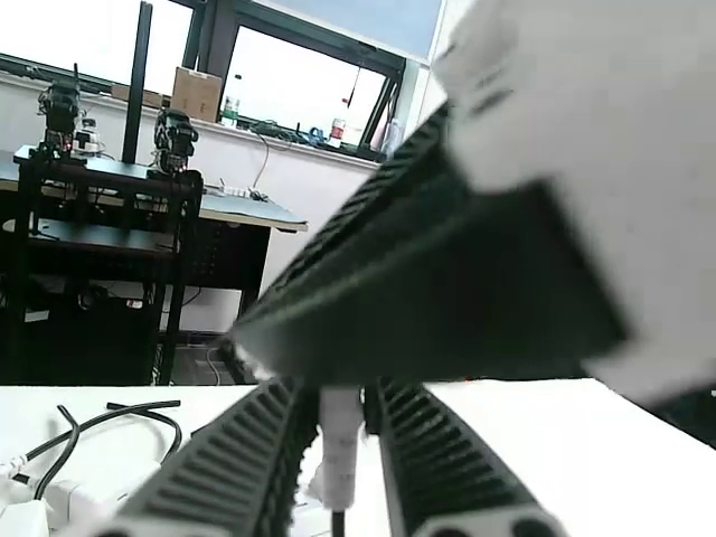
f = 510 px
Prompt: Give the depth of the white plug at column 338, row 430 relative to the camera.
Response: Looks like 4.7 inches.

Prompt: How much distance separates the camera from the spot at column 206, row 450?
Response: Around 3.6 inches.

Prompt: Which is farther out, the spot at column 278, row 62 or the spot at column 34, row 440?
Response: The spot at column 278, row 62 is further away.

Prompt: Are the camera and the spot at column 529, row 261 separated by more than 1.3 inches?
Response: yes

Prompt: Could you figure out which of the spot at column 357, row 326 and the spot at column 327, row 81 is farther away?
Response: The spot at column 327, row 81 lies farther out.

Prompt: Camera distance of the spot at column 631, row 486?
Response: About 16.6 inches.

